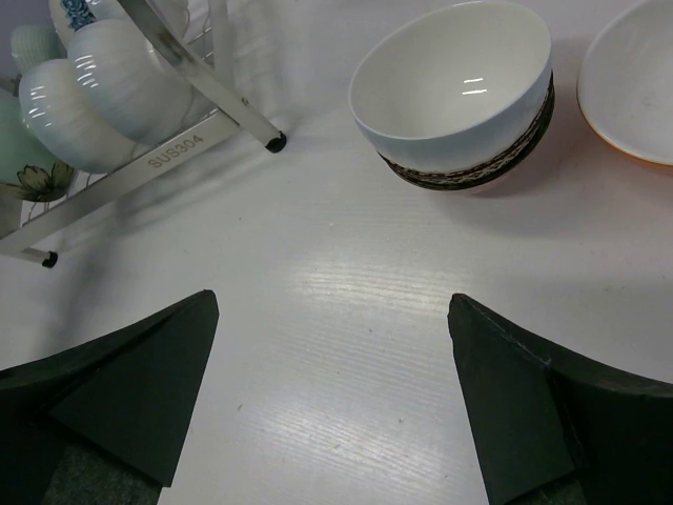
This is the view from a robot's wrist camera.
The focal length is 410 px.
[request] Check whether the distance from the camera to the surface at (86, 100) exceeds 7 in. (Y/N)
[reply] Y
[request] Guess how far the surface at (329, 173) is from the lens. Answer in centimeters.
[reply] Maybe 38 cm.
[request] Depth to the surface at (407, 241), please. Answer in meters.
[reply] Somewhere near 0.33 m.
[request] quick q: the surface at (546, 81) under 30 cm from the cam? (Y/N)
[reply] Y
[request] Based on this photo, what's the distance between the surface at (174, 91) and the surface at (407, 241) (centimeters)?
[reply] Roughly 27 cm in a straight line.
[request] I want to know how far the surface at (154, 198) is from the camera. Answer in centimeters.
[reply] I'd say 49 cm.
